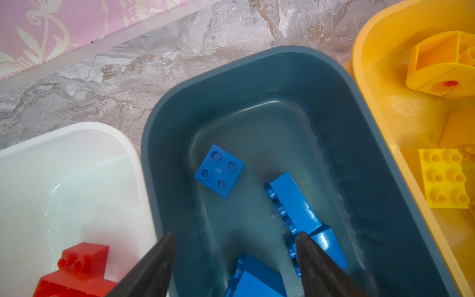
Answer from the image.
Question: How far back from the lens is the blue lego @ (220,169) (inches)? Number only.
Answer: 5.5

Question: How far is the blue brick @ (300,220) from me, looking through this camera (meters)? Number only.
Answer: 0.136

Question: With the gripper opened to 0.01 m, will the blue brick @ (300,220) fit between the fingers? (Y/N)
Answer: N

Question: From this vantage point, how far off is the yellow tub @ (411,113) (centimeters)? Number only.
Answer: 17.3

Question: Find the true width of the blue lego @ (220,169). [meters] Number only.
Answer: 0.031

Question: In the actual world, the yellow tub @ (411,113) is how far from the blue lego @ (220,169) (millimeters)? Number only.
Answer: 205

